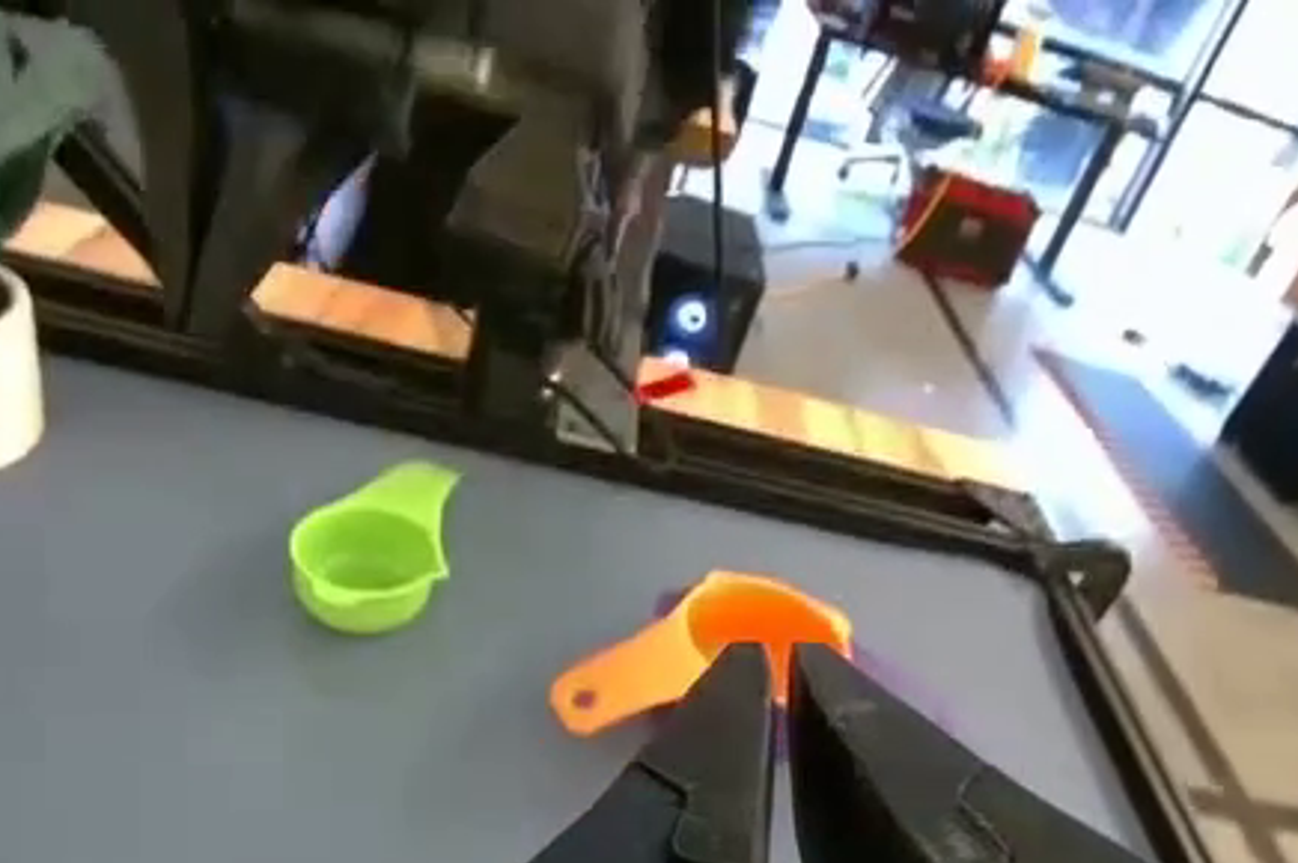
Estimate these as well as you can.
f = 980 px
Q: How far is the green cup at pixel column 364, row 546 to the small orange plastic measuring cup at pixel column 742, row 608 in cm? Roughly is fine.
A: 18 cm
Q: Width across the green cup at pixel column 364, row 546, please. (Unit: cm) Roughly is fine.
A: 7 cm
